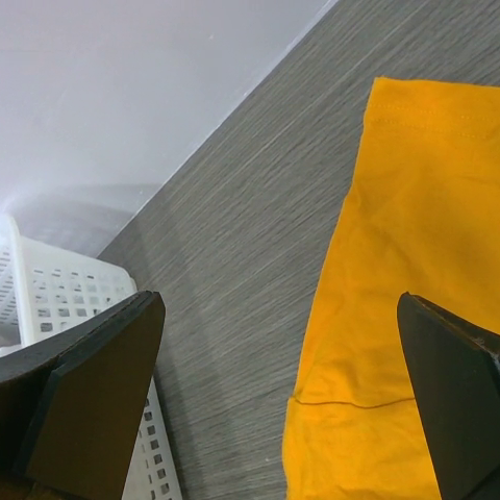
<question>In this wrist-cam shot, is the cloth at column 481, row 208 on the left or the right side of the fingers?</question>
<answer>To center on the cloth at column 481, row 208, the arm must translate right.</answer>
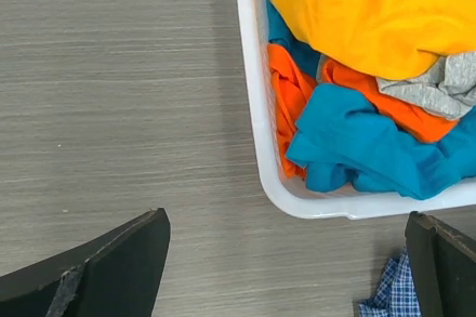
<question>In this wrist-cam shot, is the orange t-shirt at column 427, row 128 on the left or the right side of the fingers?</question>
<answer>To center on the orange t-shirt at column 427, row 128, the arm must translate right.</answer>
